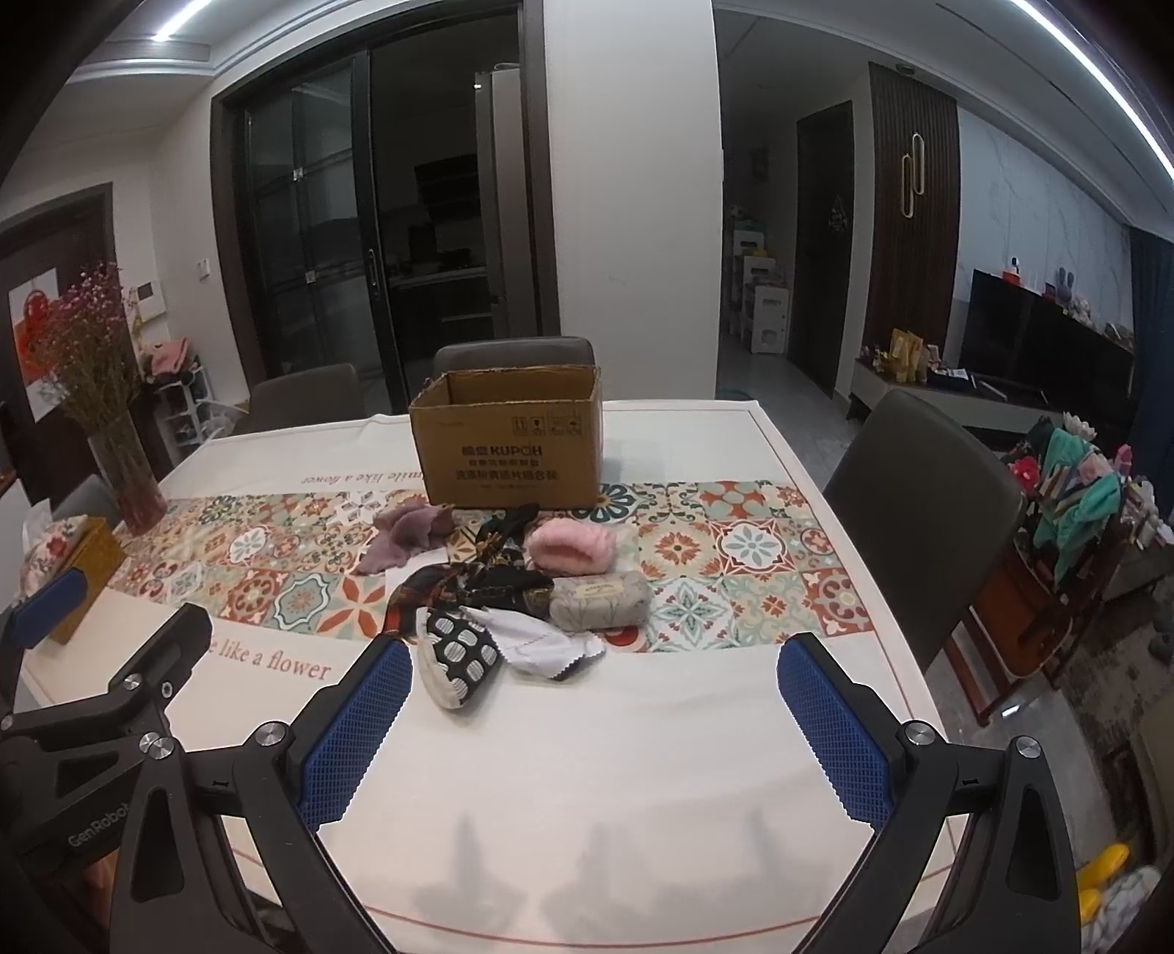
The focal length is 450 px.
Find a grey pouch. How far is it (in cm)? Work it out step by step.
Position in the image: (609, 601)
Endpoints: (549, 606), (650, 597)
Apparent size = √((650 − 549)² + (606 − 597)²) = 101 px
Real size ≈ 9.5 cm
Distance = focal length × real size / apparent size = 450 × 9.5 / 101 = 42.3 cm
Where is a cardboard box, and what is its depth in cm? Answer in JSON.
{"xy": [503, 435], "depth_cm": 52.8}
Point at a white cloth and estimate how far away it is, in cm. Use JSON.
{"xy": [536, 647], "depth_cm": 39.3}
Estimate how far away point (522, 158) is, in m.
1.294
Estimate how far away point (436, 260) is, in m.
3.325
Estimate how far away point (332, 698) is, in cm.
7.7
